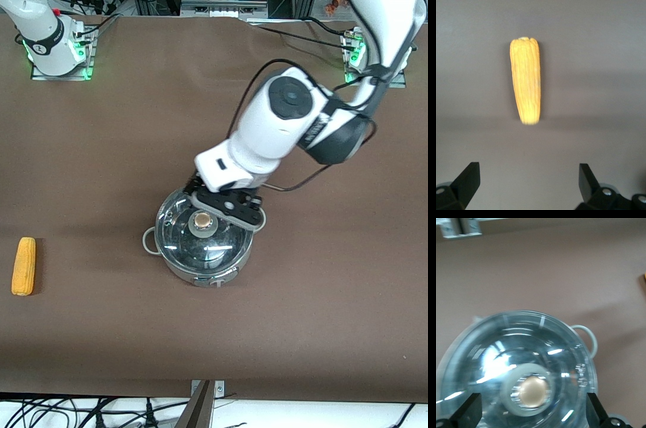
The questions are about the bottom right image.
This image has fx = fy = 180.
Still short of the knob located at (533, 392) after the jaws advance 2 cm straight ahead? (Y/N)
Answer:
Y
